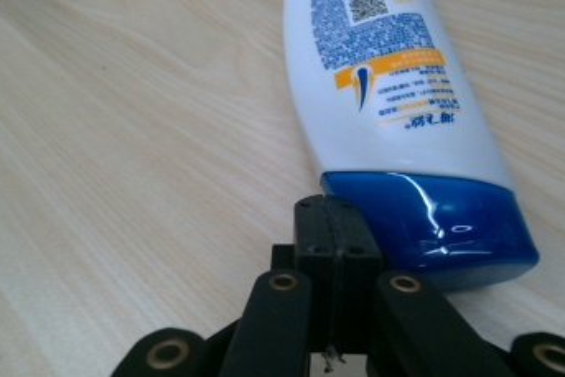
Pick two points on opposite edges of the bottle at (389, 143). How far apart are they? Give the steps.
True size ≈ 5.6 cm
Edge pixels: (319, 175), (477, 104)
Apparent size = sqrt((477 - 319)^2 + (175 - 104)^2) = 173 px
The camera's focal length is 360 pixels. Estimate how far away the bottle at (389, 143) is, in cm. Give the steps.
Distance = focal length * true size / apparent size = 360 * 5.6 / 173 = 11.7 cm
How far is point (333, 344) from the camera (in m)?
0.078
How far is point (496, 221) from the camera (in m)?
0.096
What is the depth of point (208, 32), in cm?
18.8
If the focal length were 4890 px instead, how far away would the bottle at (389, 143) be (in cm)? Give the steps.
Distance = focal length * true size / apparent size = 4890 * 5.6 / 173 = 158.3 cm
